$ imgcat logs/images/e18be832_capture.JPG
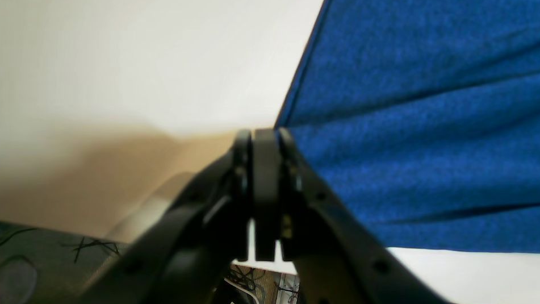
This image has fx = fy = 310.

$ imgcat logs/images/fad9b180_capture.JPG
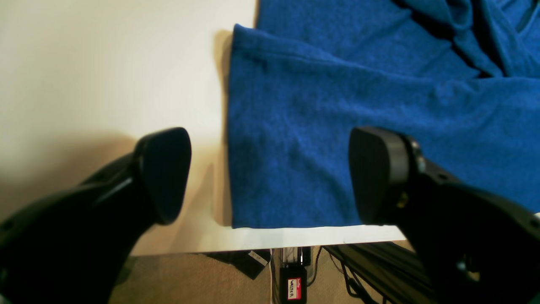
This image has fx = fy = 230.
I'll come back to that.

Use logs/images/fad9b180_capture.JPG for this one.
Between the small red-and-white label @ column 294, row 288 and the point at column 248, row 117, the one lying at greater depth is the small red-and-white label @ column 294, row 288.
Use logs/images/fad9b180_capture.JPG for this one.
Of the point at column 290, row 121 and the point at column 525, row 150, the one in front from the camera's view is the point at column 290, row 121.
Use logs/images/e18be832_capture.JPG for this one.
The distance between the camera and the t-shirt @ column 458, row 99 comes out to 194 mm.
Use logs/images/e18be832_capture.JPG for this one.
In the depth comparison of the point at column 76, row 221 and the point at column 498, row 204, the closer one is the point at column 76, row 221.
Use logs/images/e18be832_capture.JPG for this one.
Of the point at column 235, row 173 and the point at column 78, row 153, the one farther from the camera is the point at column 78, row 153.
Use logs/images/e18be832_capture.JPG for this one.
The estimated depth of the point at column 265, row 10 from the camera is 169 mm.
